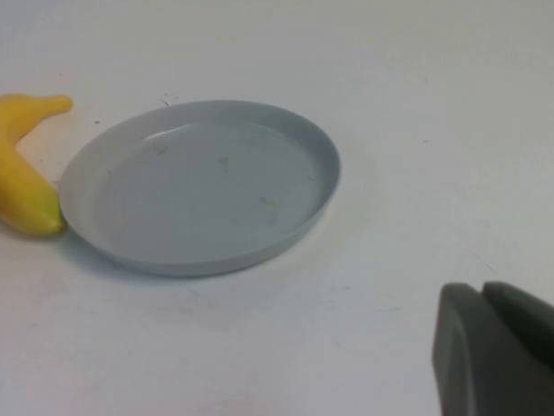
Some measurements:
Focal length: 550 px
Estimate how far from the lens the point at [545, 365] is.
0.083 metres.

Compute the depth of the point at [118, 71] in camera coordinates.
Depth: 0.556 metres.

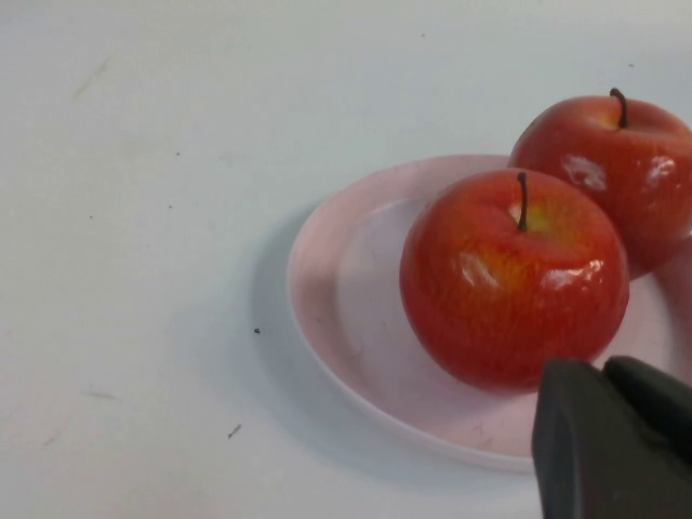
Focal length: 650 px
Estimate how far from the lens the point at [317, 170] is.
0.370 metres.

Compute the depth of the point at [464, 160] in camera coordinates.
Depth: 0.337 metres.

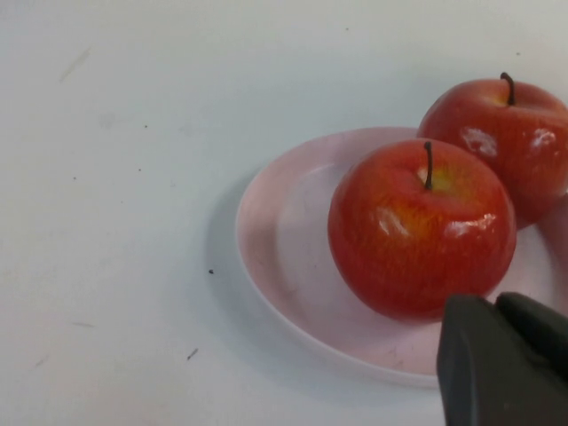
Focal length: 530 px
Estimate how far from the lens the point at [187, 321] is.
0.256 metres.

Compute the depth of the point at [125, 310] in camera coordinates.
Depth: 0.263 metres.

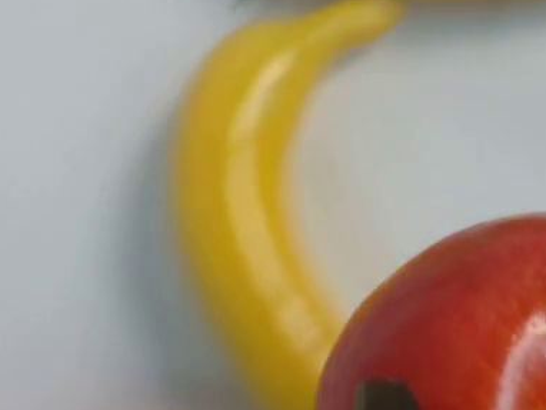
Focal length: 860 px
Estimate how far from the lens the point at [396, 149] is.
0.266 metres.

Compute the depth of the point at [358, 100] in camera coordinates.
Depth: 0.271 metres.

